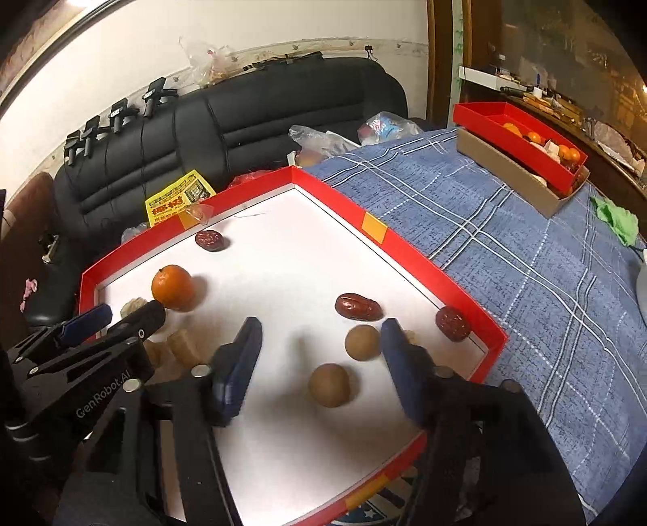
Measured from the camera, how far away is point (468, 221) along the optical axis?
0.23 metres

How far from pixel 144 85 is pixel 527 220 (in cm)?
143.3

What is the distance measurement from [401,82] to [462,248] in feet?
4.54

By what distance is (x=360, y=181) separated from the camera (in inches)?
11.34

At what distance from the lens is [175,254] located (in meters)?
0.21

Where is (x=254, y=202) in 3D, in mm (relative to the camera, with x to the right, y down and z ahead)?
(-71, -66, 257)

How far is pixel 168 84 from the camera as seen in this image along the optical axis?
0.78m

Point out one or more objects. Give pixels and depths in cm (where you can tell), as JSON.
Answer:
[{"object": "blue plaid cloth", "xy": [525, 259], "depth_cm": 19.2}, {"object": "brown box", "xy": [513, 172], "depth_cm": 26.0}, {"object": "smaller red box", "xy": [481, 115]}, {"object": "red-walled tray", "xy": [397, 247], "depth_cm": 18.8}]

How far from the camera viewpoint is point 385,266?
0.20 m

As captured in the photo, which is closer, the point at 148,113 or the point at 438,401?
the point at 438,401

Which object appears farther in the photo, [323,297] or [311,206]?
[311,206]

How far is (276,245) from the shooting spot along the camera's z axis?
217 millimetres

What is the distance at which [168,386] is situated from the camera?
68mm

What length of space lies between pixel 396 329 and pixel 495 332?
8.7 cm

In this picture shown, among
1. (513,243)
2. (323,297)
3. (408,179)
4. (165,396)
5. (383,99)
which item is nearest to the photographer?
(165,396)

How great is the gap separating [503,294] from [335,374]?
0.533 ft

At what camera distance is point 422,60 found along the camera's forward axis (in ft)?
3.35

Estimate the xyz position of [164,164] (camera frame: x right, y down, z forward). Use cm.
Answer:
(-64.8, -41.2, 83.0)
